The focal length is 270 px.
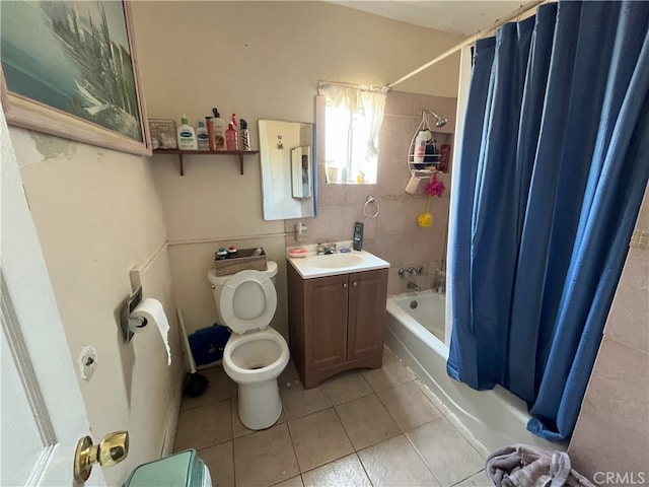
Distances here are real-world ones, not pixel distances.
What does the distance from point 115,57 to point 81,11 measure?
9.9 inches

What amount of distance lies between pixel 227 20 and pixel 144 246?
4.48 feet

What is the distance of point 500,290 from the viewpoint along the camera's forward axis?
1.26 m

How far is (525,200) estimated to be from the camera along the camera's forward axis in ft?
3.76

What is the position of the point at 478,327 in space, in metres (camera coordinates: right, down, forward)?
(0.76, 0.42, 1.34)

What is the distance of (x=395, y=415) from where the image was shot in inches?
62.9

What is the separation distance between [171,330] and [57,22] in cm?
148

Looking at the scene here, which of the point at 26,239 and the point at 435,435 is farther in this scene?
the point at 435,435

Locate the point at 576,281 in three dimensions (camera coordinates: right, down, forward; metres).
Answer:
(0.89, 0.13, 0.95)

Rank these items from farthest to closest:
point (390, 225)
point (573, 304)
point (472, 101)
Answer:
point (390, 225), point (472, 101), point (573, 304)

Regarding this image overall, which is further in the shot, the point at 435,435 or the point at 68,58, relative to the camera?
the point at 435,435

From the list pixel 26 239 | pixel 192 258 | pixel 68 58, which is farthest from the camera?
pixel 192 258

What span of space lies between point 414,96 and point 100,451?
2.40 metres

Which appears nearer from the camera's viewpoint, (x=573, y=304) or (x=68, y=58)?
(x=68, y=58)

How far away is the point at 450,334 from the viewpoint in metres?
1.55

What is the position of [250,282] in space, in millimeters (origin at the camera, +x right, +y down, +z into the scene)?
(-458, 243, 1677)

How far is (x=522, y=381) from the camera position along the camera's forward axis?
1252mm

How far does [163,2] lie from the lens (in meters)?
1.44

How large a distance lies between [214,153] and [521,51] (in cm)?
156

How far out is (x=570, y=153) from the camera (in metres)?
0.99

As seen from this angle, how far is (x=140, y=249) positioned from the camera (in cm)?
119

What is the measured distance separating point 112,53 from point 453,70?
2.21m

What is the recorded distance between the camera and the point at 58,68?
0.65m
